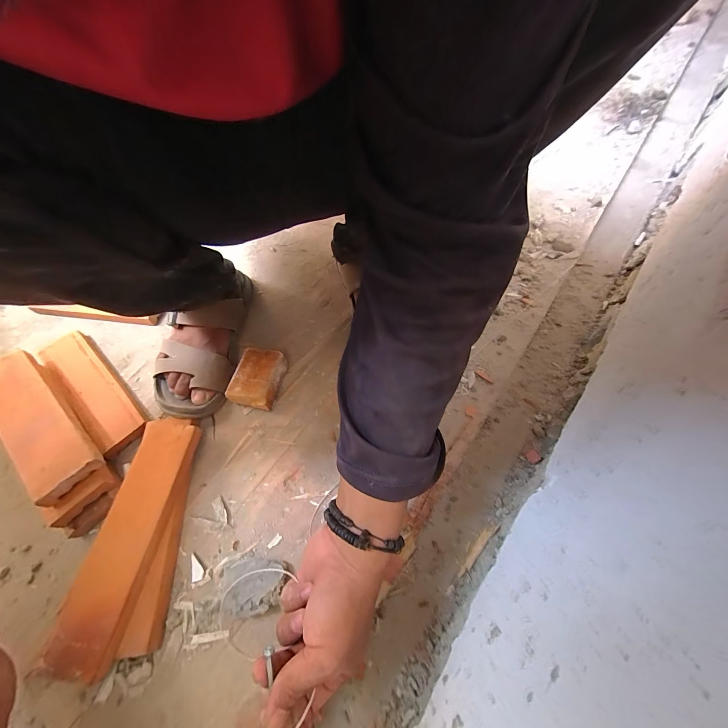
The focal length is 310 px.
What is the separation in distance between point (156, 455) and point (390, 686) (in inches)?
12.91

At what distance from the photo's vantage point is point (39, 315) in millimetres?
516

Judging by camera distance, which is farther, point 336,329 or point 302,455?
point 336,329

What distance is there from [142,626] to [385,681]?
229 mm

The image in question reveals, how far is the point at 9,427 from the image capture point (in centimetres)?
34.7

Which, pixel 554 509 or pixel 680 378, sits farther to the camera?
pixel 554 509

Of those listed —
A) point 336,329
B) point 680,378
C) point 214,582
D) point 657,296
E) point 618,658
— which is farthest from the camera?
point 336,329

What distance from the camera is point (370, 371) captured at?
0.220 metres

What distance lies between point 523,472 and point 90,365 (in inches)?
23.64

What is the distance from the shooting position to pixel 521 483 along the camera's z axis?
35.0 centimetres

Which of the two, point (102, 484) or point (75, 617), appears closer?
point (75, 617)

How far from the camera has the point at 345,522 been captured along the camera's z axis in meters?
0.226

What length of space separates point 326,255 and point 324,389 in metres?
0.273

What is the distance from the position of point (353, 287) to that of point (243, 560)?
0.357 m

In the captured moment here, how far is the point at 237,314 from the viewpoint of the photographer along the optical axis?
462mm

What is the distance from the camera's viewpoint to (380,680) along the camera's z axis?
0.277m

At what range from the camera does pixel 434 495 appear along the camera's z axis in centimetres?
32.6

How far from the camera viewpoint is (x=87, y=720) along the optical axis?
269 mm

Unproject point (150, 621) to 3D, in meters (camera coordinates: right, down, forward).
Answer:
(-0.201, 0.242, 0.288)

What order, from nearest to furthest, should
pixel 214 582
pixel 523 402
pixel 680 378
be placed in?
pixel 680 378 < pixel 214 582 < pixel 523 402

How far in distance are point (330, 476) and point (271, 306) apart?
290mm

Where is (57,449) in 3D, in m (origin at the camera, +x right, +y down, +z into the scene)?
(-0.336, 0.093, 0.335)

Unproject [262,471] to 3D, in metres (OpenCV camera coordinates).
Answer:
(-0.123, 0.130, 0.368)
